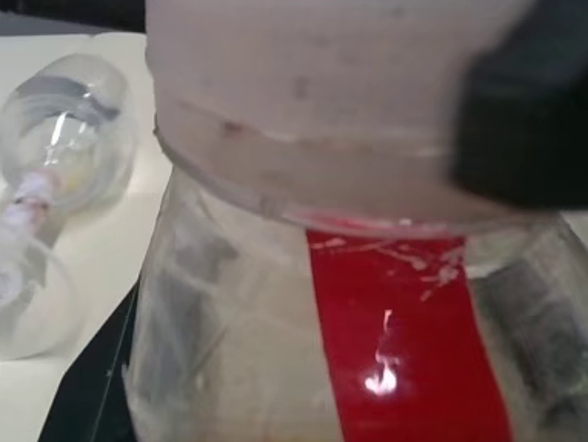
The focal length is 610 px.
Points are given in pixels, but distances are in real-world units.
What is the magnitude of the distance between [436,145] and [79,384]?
0.047m

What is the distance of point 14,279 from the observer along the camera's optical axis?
25.9 centimetres

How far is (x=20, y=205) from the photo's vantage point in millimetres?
290

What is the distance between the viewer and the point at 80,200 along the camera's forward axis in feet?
1.070

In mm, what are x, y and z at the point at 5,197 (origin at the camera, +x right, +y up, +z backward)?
(-161, 13, -336)

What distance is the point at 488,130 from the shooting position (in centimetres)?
6.1

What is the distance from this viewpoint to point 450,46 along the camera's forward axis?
0.202 ft

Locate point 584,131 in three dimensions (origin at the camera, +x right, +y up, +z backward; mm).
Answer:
(26, 8, -55)

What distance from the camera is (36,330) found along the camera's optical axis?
0.826 ft

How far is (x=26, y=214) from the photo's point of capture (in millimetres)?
288

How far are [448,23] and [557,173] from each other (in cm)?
1.8

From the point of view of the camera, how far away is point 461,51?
6.1 cm

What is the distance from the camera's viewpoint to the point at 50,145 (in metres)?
0.325

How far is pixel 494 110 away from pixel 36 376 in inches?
8.84

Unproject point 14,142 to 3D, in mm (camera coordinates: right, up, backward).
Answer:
(-152, 43, -325)
